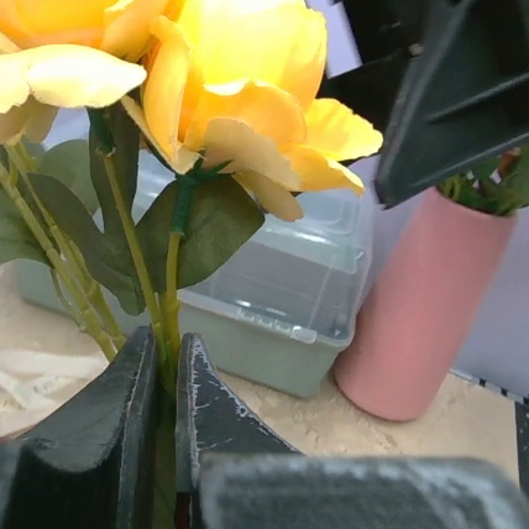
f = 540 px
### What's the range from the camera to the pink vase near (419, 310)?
Approximately 0.564 metres.

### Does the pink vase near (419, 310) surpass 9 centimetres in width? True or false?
True.

